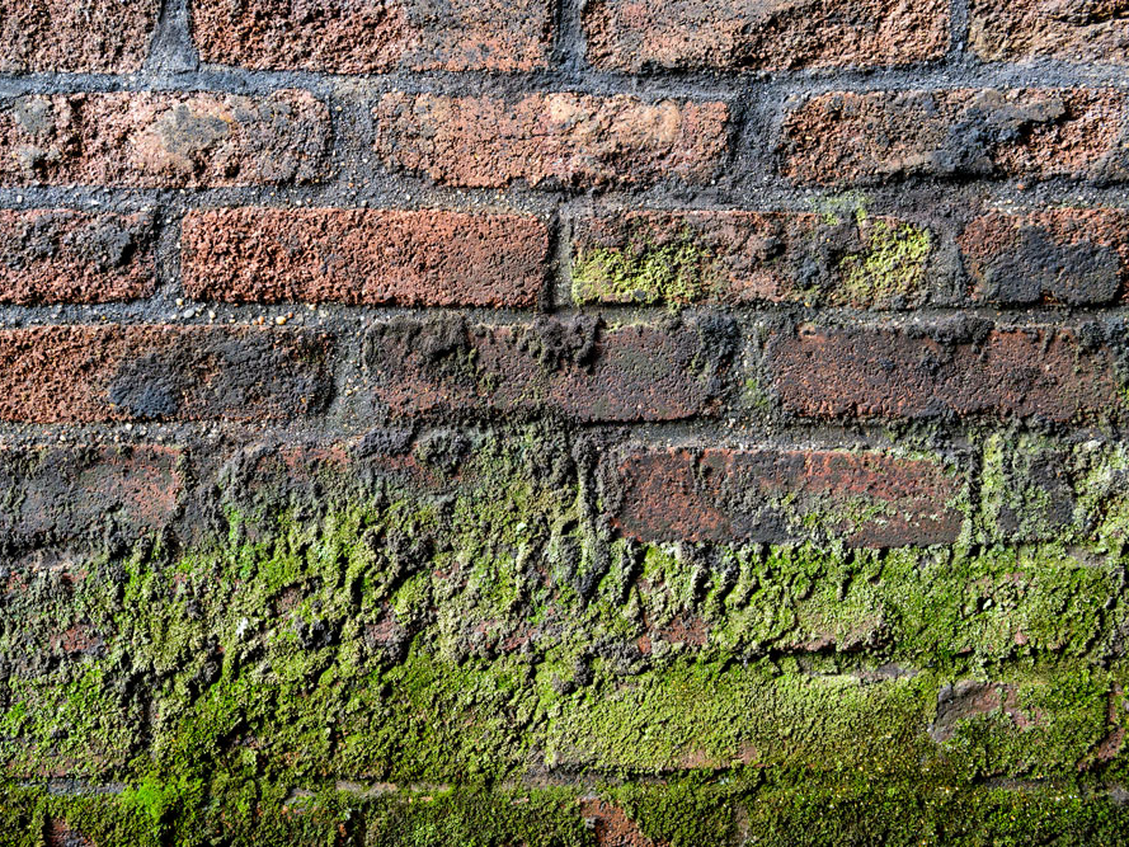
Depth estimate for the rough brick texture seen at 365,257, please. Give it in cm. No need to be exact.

63cm

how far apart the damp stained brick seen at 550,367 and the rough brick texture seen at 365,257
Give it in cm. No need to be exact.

13cm

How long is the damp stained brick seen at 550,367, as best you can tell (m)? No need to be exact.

0.21m

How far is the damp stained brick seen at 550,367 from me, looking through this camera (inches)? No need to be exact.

25in

